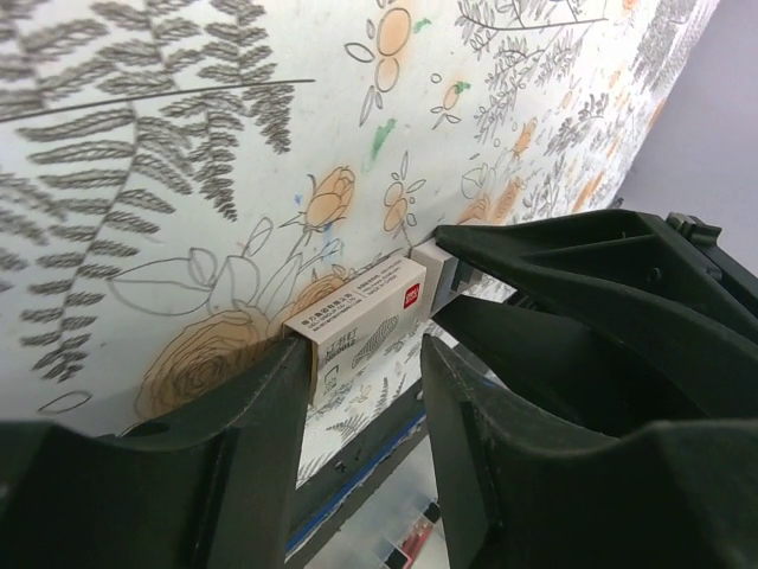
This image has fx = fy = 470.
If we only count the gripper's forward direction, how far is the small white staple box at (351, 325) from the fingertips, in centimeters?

0.5 centimeters

